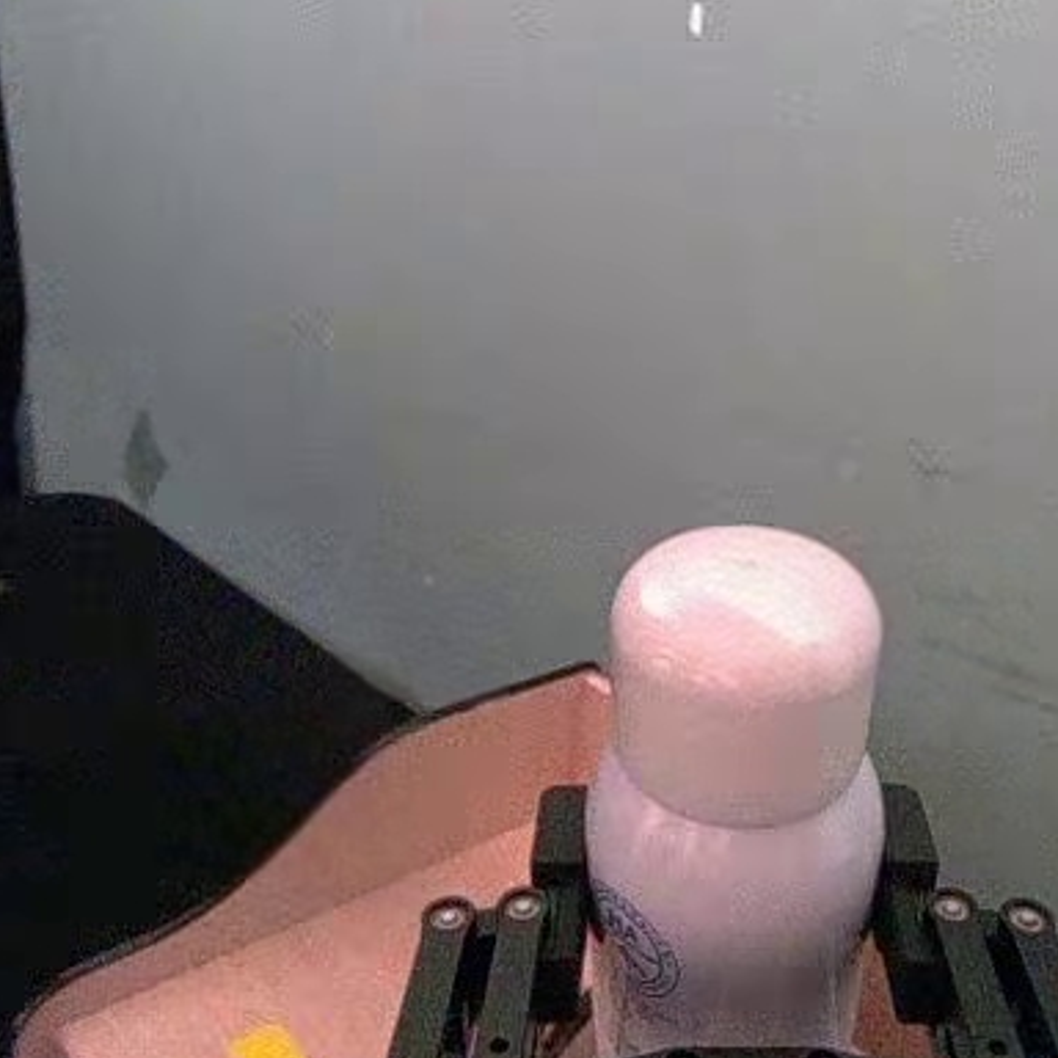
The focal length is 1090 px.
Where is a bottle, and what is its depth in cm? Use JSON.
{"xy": [731, 797], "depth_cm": 13.0}
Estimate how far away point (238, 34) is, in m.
0.610
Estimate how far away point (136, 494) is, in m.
0.807
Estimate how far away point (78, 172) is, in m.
0.777
